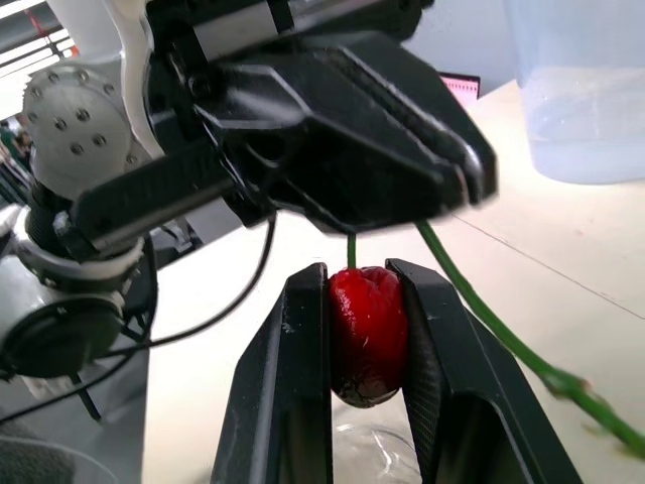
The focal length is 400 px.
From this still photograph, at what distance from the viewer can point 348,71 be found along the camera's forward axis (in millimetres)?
64

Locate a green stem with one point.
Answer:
(350, 249)

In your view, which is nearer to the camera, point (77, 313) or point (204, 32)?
point (204, 32)

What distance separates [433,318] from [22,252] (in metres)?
0.232

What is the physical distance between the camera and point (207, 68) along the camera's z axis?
0.295 ft

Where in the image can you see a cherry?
(369, 338)

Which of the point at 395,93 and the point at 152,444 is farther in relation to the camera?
the point at 152,444

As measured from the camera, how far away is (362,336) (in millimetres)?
72

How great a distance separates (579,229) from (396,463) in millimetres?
265

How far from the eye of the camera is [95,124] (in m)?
0.166

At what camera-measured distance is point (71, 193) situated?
184 millimetres

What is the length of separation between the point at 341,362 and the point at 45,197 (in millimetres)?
186

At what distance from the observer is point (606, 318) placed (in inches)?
10.90

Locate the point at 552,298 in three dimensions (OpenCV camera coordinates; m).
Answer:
(0.181, 0.044, 0.309)

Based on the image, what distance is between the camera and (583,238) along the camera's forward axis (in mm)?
347

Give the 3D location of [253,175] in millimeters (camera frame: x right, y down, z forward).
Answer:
(-16, -16, 91)

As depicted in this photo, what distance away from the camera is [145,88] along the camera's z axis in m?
0.103

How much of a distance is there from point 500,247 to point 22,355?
0.380 metres

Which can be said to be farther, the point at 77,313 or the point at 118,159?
the point at 77,313
